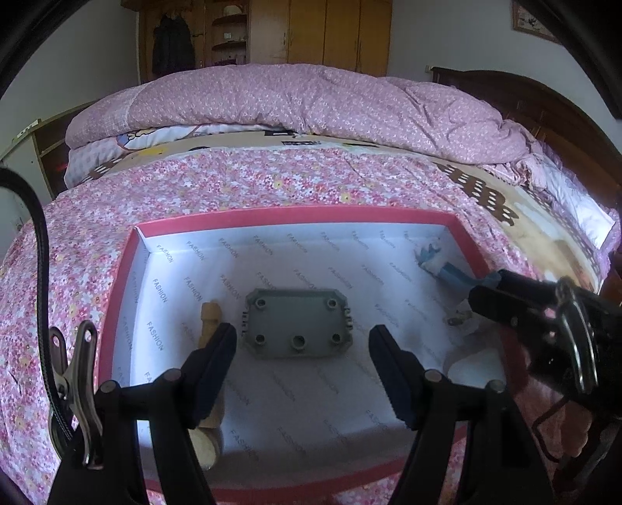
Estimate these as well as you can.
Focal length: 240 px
Question: Point to the red box, then give the depth in centimetres.
Answer: (296, 213), 17.3 centimetres

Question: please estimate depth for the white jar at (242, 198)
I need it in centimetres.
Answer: I can't find the white jar in this picture.

Question: Give the pixel coordinates of a grey rectangular module.
Answer: (297, 328)

Question: Point to the folded pink quilt.
Answer: (311, 101)

